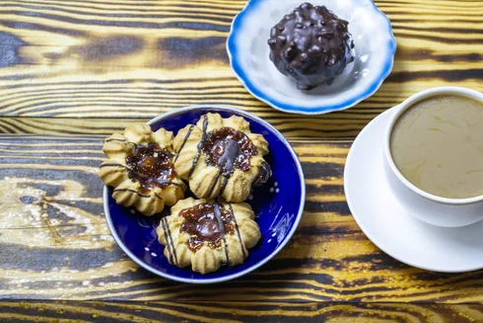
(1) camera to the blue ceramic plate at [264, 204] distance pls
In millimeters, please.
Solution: The blue ceramic plate at [264, 204] sits 698 mm from the camera.
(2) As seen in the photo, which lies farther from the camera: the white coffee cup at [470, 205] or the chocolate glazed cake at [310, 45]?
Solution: In this photo, of the white coffee cup at [470, 205] and the chocolate glazed cake at [310, 45], the more distant one is the chocolate glazed cake.
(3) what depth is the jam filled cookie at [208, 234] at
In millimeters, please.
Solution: In this image, the depth of the jam filled cookie at [208, 234] is roughly 661 mm.
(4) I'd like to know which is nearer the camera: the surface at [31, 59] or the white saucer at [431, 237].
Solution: Between the white saucer at [431, 237] and the surface at [31, 59], the nearer to the camera turns out to be the white saucer at [431, 237].
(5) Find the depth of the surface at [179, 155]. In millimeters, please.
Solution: From where the picture was taken, the surface at [179, 155] is about 677 mm away.
